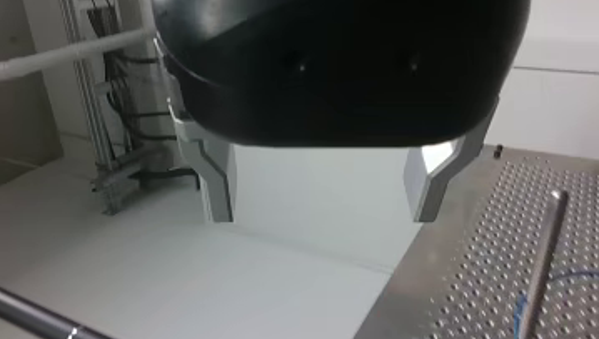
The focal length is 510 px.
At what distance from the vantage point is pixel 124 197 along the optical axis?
215.2cm

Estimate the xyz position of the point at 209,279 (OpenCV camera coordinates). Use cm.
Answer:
(-29.1, 35.6, 161.9)

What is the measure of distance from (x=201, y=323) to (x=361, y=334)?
42.75 inches

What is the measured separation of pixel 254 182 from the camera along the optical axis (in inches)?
68.76

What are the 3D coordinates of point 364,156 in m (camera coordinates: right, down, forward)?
(0.191, -0.039, 1.496)

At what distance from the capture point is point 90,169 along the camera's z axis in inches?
96.61

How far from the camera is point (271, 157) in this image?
1.666 meters

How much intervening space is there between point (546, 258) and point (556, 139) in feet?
3.156

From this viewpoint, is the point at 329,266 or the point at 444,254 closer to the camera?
the point at 444,254

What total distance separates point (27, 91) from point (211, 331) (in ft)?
5.325

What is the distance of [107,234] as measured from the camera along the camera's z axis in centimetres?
189.9

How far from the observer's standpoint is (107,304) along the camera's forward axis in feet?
5.006

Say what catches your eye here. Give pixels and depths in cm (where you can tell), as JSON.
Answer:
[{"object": "upright post", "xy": [541, 266], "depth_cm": 37.9}, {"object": "cable", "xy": [586, 274]}]

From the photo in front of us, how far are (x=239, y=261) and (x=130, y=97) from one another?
83.2 centimetres

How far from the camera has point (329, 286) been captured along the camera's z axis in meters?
1.573

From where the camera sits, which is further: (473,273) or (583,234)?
(583,234)

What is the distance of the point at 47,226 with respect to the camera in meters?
1.967

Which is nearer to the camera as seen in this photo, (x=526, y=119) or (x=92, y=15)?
(x=526, y=119)
